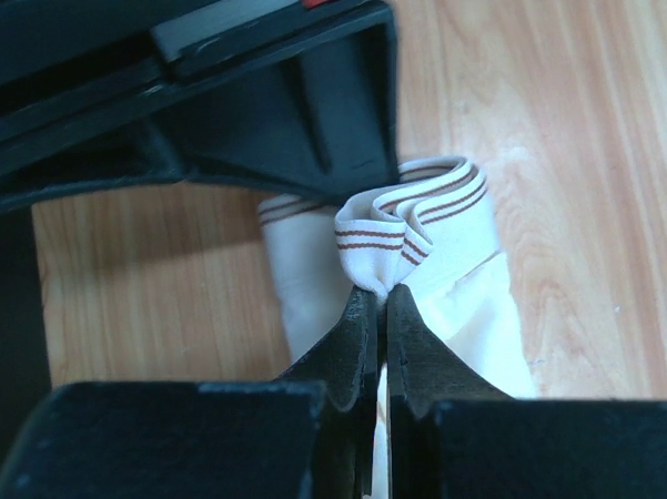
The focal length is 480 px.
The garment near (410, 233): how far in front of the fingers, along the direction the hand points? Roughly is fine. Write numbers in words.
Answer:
seven millimetres
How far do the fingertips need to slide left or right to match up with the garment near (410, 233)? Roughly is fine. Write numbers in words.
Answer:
right eight millimetres
